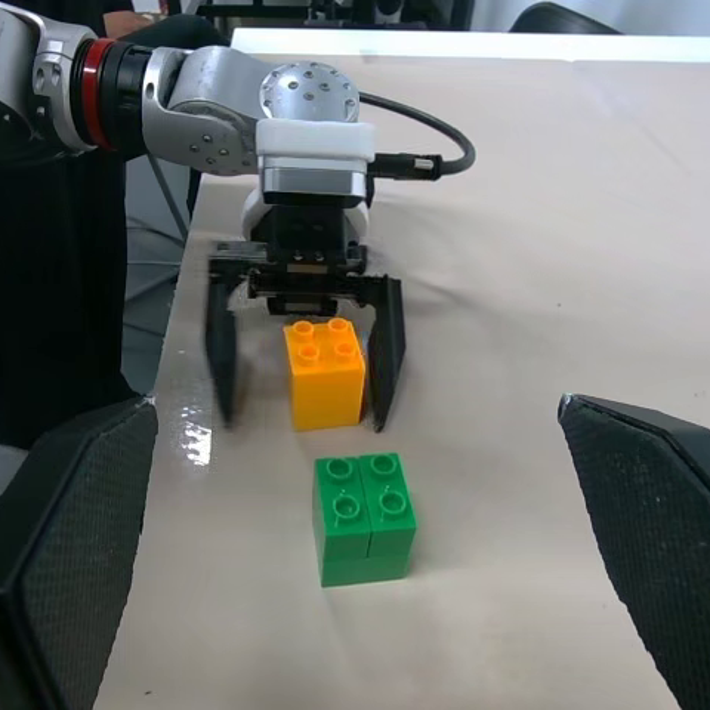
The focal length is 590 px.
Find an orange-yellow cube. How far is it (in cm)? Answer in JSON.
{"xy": [324, 369], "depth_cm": 24.1}
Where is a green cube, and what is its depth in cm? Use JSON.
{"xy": [360, 515], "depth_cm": 19.2}
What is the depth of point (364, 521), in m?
0.191
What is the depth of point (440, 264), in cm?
35.4
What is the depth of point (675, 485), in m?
0.072
